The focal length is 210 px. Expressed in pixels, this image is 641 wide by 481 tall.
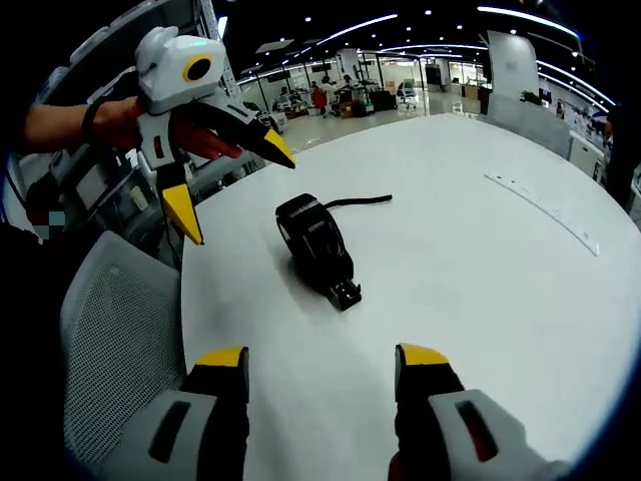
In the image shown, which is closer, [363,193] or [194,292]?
[194,292]

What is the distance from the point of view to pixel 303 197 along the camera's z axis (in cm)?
20.7

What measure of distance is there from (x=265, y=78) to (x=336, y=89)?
2.134m

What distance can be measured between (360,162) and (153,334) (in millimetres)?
491

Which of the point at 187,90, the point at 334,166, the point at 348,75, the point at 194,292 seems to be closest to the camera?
the point at 187,90

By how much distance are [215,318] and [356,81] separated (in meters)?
5.771

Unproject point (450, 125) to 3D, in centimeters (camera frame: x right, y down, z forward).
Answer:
(46.4, -44.8, 58.5)

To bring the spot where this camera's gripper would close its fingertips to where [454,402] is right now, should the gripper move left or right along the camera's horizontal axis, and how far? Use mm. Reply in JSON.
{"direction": "right", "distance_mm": 41}

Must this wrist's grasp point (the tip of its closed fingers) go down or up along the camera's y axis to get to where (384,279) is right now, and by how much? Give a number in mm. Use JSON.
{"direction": "up", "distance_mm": 28}

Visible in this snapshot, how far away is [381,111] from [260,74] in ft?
11.480

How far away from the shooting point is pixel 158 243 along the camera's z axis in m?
1.071

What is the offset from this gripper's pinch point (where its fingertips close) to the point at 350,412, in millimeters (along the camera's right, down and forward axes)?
(16, 69, 5)

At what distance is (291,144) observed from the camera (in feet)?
10.678

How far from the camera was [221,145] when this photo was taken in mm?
183

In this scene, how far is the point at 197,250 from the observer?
33.6cm

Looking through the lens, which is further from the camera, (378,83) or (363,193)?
(378,83)

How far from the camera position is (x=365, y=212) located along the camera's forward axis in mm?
304

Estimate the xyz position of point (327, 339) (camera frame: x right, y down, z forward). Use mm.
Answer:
(3, 85, 183)

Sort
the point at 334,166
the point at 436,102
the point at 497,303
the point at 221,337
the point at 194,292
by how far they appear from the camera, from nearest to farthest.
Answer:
the point at 497,303 < the point at 221,337 < the point at 194,292 < the point at 334,166 < the point at 436,102

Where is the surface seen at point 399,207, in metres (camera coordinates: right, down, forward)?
(0.111, -0.058, 0.296)

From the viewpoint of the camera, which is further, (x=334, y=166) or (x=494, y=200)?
(x=334, y=166)

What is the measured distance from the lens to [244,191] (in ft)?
1.506

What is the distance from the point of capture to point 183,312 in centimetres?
23.9

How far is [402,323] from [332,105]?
5.496 metres

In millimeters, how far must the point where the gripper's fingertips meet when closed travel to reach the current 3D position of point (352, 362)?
56

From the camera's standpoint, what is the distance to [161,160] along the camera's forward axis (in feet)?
0.387

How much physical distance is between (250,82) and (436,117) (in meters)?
6.043
